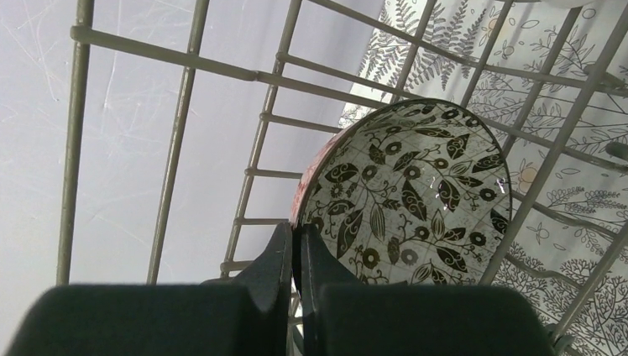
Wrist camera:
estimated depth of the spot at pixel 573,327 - 20.2 cm
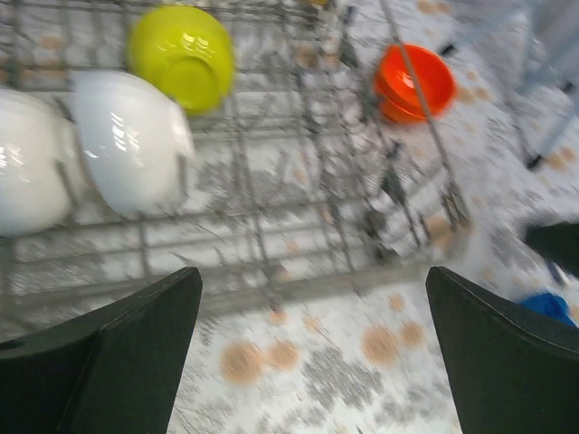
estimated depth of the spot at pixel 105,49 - 49.7 cm
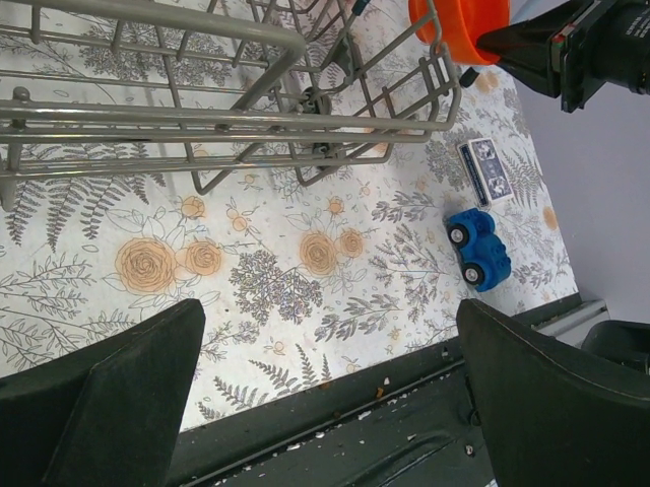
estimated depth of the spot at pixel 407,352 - 42.3 cm
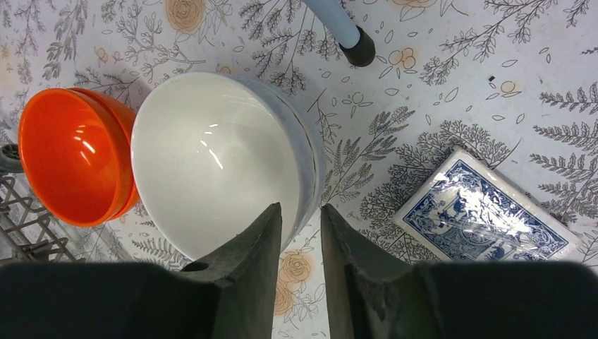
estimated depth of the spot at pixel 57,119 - 25.3 cm
